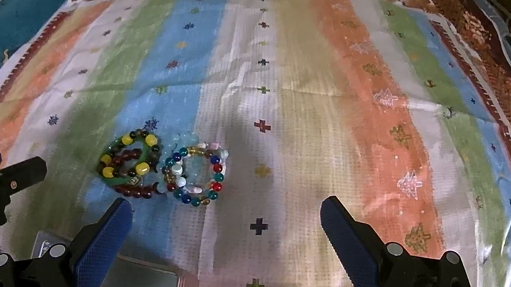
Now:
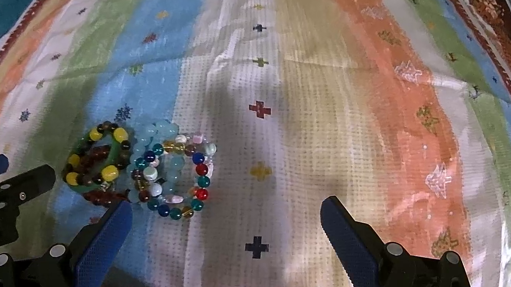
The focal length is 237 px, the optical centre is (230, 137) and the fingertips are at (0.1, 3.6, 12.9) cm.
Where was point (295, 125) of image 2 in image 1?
[289, 138]
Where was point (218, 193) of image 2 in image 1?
[230, 186]
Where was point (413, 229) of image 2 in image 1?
[386, 222]
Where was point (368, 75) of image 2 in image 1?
[349, 101]
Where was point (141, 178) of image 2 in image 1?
[169, 173]
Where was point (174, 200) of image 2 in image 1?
[195, 191]
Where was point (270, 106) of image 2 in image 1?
[270, 124]
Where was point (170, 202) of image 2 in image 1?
[192, 192]
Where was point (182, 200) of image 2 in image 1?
[201, 191]
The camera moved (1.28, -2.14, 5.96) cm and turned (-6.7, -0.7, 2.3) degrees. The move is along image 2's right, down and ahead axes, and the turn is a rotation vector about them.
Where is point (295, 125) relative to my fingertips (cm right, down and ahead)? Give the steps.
In image 1: (289, 138)
Lens distortion: small
With the camera's turn undone = (289, 138) rotated by (6.7, 0.7, -2.3) degrees = (292, 108)
Shift in y = 108 - 125 = -17 px
Pixels from centre = 108 - 137 = -29 px
Depth = (focal length × move down - pixels from centre × move ahead) / shift = (237 × (-2.14) - (-29) × 5.96) / (-17) = (-507.18 - (-172.84)) / (-17) = -334.34 / (-17) = 19.7 cm
Right of the camera ≈ 5.6 cm
Down from the camera ≈ -1.0 cm
Offset = (right, down, depth) - fingertips = (5.6, -1.0, 19.7) - (0.1, 3.6, 12.9) = (5.5, -4.6, 6.8) cm
If I closed now, would that point be between the fingertips? no
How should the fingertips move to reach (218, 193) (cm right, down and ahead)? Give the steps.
In image 1: (230, 186)
Lens distortion: small
With the camera's turn undone = (230, 186) rotated by (6.7, 0.7, -2.3) degrees = (234, 158)
Shift in y = 158 - 193 = -35 px
Pixels from centre = 158 - 137 = 21 px
Depth = (focal length × move down - pixels from centre × move ahead) / shift = (237 × (-2.14) - 21 × 5.96) / (-35) = (-507.18 - 125.16) / (-35) = -632.34 / (-35) = 18.1 cm
Right of the camera = (x - centre x) × depth / focal length = (218 - 230) × 18.1 / 237 = -0.9 cm
Down from the camera = (y - centre y) × depth / focal length = (193 - 137) × 18.1 / 237 = 4.3 cm
Offset = (right, down, depth) - fingertips = (-0.9, 4.3, 18.1) - (0.1, 3.6, 12.9) = (-1.0, 0.7, 5.2) cm
If I closed now, would that point be between the fingertips? no
